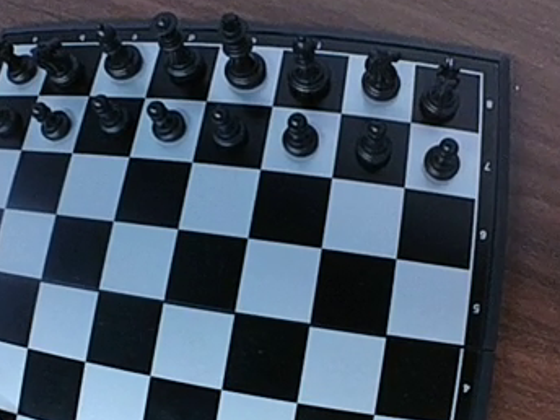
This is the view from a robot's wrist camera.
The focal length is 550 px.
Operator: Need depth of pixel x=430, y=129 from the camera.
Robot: ~24.1 centimeters
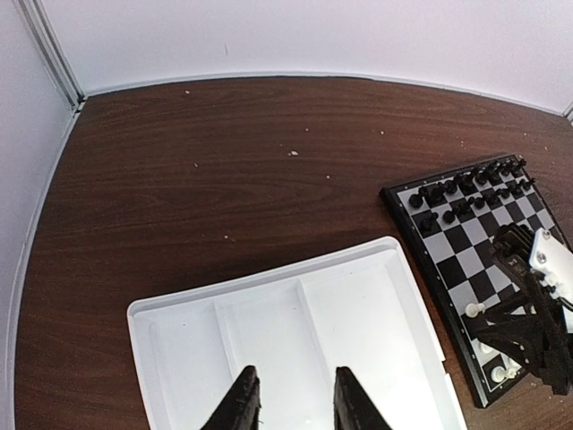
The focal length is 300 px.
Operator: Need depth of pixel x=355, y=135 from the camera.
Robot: ~40.8 centimeters
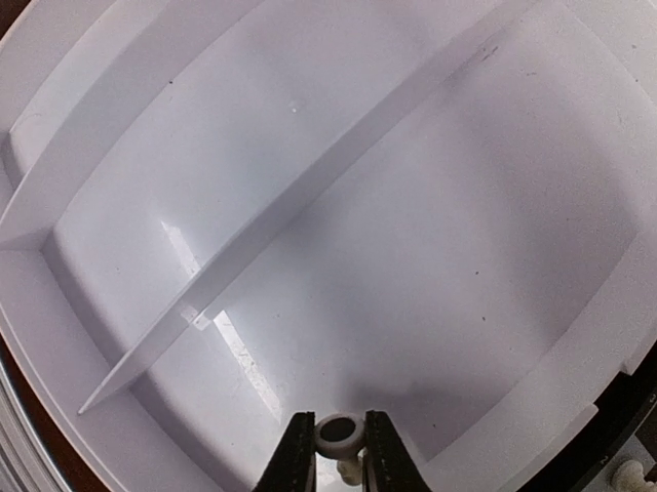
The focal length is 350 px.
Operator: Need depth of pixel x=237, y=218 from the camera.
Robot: ~11.8 centimeters
